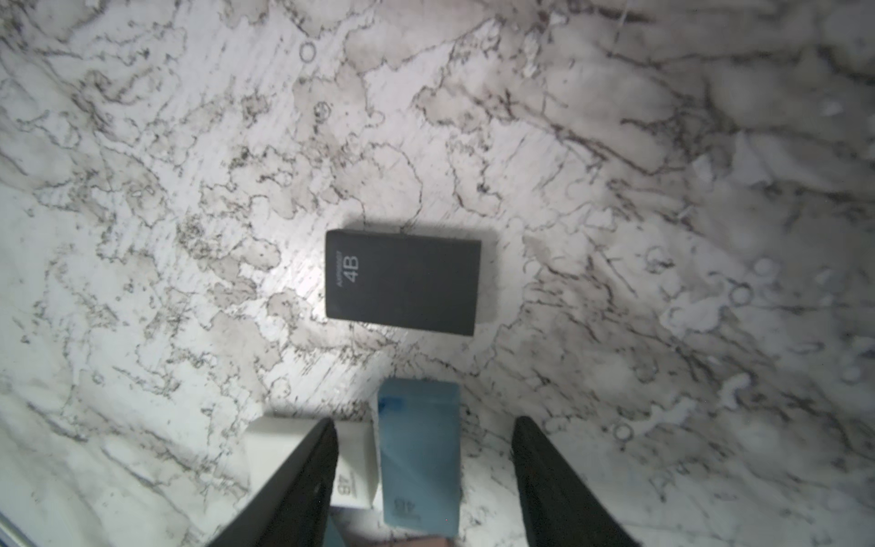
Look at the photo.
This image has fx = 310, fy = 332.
Query: In the camera image, the white eraser at (275, 436) is present on which side of the slate-blue block eraser at (417, 405): left or right?
Result: left
Query: Nudge the slate-blue block eraser at (417, 405) a little rightward in the picture: are the white eraser at (275, 436) and the slate-blue block eraser at (417, 405) then closer together or further apart?
Result: further apart
